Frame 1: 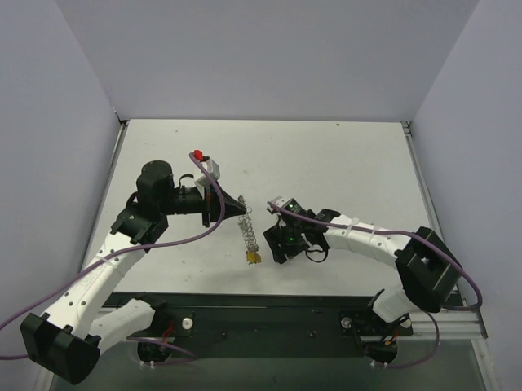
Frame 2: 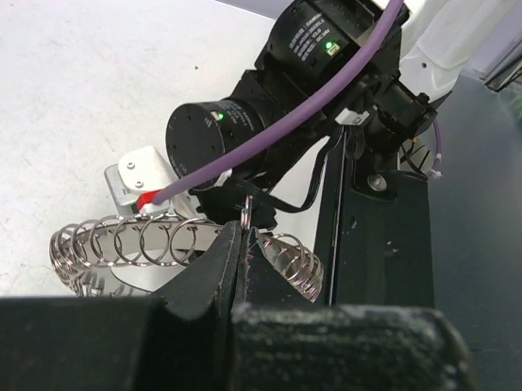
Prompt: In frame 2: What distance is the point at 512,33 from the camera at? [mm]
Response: approximately 697 millimeters

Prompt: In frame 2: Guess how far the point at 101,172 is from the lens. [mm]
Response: approximately 472 millimeters

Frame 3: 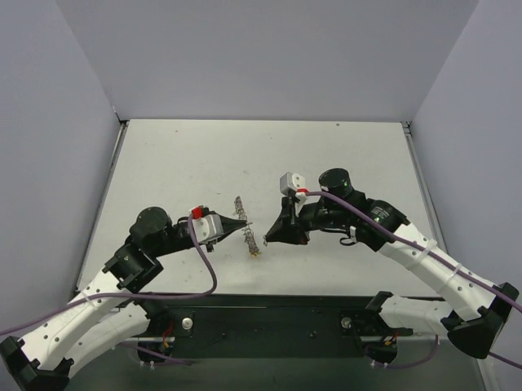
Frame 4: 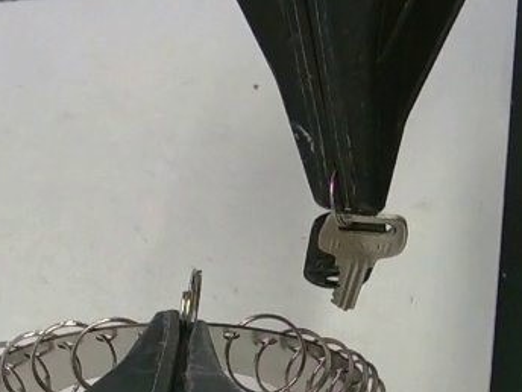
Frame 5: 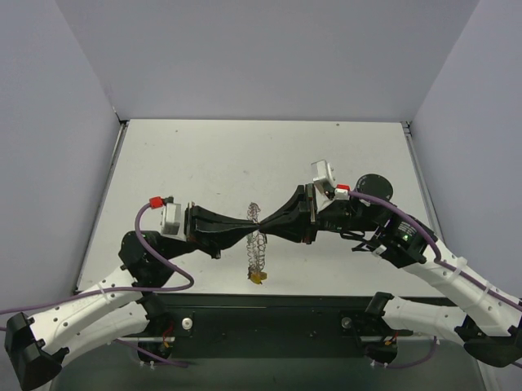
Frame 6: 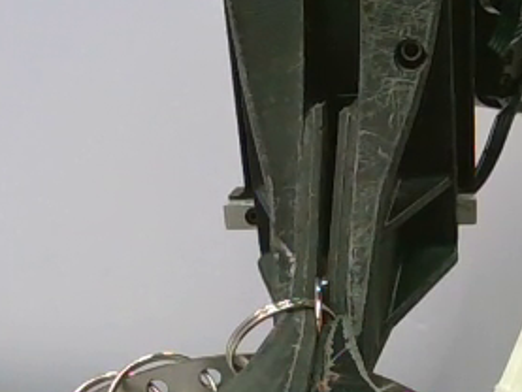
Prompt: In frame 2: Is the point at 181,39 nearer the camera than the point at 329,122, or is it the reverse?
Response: the point at 329,122

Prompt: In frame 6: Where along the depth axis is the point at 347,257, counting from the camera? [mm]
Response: approximately 166 millimeters

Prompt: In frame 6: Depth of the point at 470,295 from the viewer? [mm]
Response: approximately 792 millimeters

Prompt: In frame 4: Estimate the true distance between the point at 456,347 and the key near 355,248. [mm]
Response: approximately 281 millimeters

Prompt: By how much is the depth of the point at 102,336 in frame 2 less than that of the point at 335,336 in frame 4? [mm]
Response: 409 millimeters

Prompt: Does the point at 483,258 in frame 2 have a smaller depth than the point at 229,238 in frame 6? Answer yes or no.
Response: yes

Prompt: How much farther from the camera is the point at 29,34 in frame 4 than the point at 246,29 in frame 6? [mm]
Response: 615 millimeters

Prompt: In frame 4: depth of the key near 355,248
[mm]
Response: approximately 176 millimeters

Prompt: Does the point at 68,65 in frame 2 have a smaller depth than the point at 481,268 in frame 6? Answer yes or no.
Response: yes

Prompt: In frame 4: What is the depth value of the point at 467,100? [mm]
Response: approximately 564 millimeters

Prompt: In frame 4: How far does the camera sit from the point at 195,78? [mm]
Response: approximately 669 millimeters

